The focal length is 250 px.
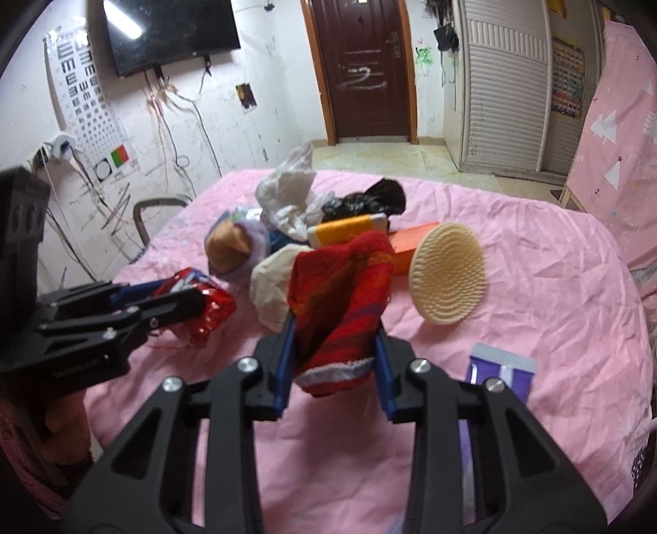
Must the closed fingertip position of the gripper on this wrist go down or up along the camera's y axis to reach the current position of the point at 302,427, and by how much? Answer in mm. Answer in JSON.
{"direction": "down", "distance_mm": 55}

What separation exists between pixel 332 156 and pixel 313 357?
7.614 feet

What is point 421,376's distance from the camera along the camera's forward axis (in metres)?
0.07

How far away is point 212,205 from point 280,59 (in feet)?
7.58

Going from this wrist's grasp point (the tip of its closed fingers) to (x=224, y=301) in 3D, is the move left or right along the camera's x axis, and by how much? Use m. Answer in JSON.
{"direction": "left", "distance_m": 0.069}

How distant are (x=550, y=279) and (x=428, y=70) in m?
2.35

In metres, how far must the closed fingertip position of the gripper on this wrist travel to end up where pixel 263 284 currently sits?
0.05

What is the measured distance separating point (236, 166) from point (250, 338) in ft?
5.00

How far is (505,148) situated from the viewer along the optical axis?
147.4 cm

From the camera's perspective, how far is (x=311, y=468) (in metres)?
0.10

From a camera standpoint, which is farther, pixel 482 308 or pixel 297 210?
pixel 297 210

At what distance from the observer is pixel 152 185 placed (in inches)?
32.85

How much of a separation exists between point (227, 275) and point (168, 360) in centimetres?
8.3

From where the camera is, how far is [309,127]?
2.31 metres

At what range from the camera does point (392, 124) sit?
2.16 meters

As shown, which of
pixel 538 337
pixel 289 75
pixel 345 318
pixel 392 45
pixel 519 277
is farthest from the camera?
pixel 289 75

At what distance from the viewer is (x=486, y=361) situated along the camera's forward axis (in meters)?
0.11

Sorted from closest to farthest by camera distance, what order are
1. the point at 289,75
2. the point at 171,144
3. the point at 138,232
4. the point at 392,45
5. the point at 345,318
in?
the point at 345,318 → the point at 138,232 → the point at 171,144 → the point at 392,45 → the point at 289,75

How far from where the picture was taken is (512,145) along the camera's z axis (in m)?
1.44

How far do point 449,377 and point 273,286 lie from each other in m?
0.11

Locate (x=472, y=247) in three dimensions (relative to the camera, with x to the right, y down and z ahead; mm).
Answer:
(99, -8, 159)

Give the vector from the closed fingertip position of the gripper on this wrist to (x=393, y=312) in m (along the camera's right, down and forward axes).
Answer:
(0.039, -0.001, 0.033)

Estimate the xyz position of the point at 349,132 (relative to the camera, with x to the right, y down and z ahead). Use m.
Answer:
(0.169, -1.276, 2.325)

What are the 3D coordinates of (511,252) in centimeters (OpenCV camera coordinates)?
(15.3, -0.6, 17.7)

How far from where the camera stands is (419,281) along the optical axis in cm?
13.8

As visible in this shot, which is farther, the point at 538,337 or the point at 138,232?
the point at 138,232

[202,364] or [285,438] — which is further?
[202,364]
